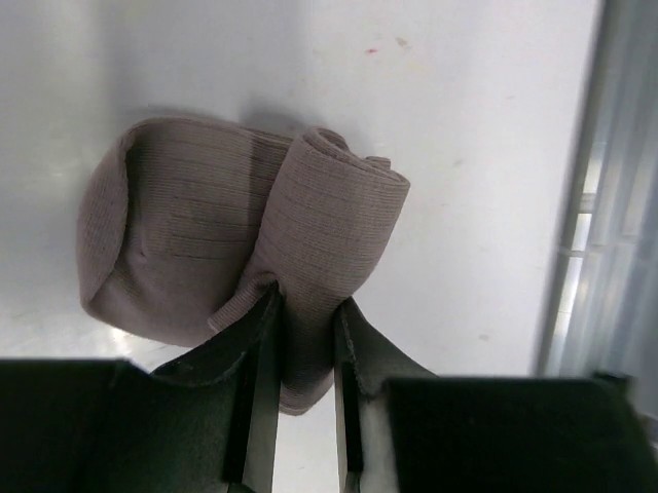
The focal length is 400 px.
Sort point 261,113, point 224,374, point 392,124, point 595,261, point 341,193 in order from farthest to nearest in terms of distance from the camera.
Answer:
point 595,261 > point 392,124 > point 261,113 > point 341,193 > point 224,374

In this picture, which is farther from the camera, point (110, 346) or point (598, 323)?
point (598, 323)

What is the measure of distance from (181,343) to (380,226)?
85 mm

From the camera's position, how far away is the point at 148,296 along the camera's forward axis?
5.33 inches

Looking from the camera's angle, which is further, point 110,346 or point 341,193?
point 110,346

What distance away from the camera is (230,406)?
0.071 metres

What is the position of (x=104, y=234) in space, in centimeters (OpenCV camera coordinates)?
(-6.9, -0.5, 12.4)

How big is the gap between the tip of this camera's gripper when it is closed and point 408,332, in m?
0.076

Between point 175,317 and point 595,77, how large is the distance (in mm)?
228

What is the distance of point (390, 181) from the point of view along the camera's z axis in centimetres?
11.9

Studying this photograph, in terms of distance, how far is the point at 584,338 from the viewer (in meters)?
0.265

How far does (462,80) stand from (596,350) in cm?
21.8

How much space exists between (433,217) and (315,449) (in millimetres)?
130

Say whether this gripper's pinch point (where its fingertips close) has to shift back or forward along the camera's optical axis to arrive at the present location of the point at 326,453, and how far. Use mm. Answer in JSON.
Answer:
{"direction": "forward", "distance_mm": 58}

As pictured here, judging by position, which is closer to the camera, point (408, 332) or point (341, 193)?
point (341, 193)

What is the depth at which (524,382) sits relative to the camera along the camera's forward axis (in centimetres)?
3.4

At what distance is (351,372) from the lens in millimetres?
79

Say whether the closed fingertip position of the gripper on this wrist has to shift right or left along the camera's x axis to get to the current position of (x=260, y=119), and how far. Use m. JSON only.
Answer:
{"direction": "left", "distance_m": 0.018}

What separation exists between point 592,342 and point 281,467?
22.0 centimetres

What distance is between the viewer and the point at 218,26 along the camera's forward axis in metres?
0.129

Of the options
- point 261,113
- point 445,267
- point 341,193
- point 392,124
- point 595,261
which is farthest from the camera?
point 595,261

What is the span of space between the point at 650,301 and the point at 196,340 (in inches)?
12.09

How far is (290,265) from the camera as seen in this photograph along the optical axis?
0.125m

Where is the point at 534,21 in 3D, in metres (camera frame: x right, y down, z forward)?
(0.092, -0.102, 0.177)

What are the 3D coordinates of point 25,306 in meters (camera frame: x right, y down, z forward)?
(-0.100, 0.019, 0.131)

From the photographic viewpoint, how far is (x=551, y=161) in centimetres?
20.7

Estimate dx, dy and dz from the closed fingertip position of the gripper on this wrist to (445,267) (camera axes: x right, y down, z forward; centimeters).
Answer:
(6.5, -0.9, 5.1)
